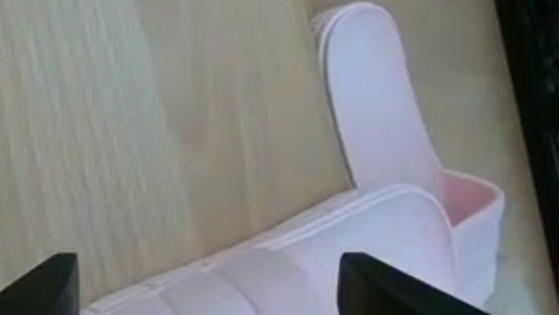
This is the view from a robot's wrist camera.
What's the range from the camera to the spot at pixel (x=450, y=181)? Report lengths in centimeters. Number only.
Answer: 41.8
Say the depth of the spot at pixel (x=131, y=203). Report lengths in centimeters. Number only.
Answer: 23.2
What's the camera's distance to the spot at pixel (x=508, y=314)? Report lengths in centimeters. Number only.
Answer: 54.6
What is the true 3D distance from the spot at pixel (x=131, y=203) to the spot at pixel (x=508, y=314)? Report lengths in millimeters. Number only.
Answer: 410
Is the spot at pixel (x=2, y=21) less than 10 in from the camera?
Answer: Yes
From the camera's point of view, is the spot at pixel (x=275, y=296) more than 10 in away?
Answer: No
